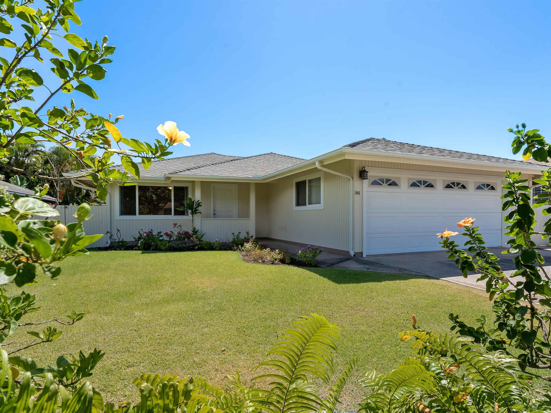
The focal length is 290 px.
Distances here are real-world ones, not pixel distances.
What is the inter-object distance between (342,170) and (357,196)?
1.02 meters

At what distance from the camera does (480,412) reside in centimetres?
127

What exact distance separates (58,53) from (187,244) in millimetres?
10191

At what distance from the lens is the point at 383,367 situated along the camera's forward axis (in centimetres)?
260

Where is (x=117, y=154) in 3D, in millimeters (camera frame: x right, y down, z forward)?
(-661, -216, 1227)

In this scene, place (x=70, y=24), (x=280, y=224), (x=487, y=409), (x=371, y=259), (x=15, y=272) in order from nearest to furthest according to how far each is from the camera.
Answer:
1. (x=15, y=272)
2. (x=487, y=409)
3. (x=70, y=24)
4. (x=371, y=259)
5. (x=280, y=224)

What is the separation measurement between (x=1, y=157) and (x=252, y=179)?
1094 cm

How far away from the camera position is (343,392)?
2.35 metres

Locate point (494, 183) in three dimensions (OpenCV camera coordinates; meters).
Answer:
(8.09, -0.87, 10.52)

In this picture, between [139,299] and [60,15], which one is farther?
[139,299]

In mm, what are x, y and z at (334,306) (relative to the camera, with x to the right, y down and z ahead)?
(858, 1459, 4215)

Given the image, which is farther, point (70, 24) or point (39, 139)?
point (70, 24)

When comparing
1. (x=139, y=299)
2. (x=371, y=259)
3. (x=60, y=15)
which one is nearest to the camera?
(x=60, y=15)

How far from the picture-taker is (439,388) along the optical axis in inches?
55.6

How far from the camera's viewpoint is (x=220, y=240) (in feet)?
39.5

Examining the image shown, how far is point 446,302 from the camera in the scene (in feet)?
14.3

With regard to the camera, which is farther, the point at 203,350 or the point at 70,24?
the point at 203,350

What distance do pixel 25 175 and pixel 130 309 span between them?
3.33 m

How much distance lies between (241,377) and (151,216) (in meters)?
10.7

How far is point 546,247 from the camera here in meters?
10.6

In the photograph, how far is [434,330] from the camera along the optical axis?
10.9 ft

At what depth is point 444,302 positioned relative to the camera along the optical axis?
434 centimetres

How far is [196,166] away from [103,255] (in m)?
6.64
